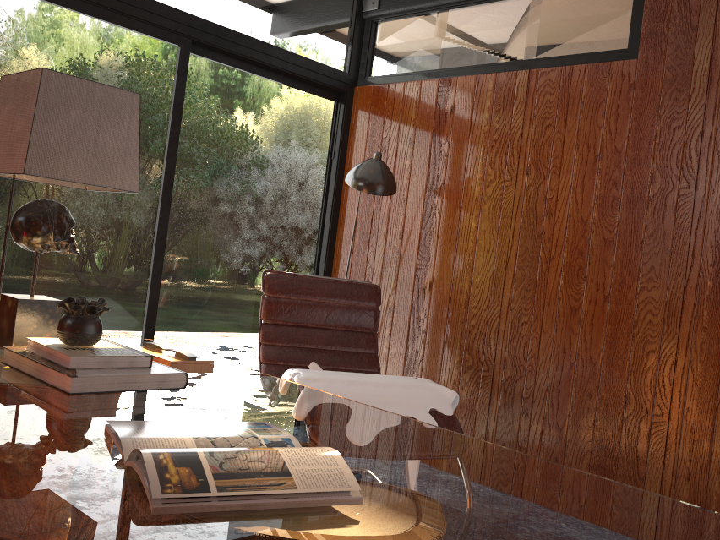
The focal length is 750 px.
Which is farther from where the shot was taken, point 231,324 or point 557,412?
point 231,324

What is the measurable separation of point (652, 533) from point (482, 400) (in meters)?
2.44

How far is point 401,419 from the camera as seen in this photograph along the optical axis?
1.71 m

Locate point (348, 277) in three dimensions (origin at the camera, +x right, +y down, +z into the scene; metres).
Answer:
(-0.06, 0.04, 4.21)

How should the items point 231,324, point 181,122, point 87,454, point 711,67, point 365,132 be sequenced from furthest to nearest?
point 365,132
point 231,324
point 181,122
point 711,67
point 87,454

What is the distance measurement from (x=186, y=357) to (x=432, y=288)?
200 cm

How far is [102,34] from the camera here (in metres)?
3.23

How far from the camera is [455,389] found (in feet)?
12.0

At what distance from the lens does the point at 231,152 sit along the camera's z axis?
3.81 m

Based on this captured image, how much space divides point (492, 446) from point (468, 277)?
213cm

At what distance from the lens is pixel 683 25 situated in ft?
9.81

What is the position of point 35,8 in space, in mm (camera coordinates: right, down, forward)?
(-1306, -1050, 3021)

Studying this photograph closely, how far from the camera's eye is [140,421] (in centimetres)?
135

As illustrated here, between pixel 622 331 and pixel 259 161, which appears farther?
pixel 259 161

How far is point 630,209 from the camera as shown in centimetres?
309

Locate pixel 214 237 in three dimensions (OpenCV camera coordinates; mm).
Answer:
(-734, -167, 3791)

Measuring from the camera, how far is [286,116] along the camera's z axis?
13.3 feet

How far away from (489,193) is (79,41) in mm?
1947

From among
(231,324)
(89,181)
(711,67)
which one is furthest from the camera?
(231,324)

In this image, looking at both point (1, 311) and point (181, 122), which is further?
point (181, 122)

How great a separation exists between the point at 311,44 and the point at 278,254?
1159mm

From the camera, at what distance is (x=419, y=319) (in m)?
3.83

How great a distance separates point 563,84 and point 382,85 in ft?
3.73
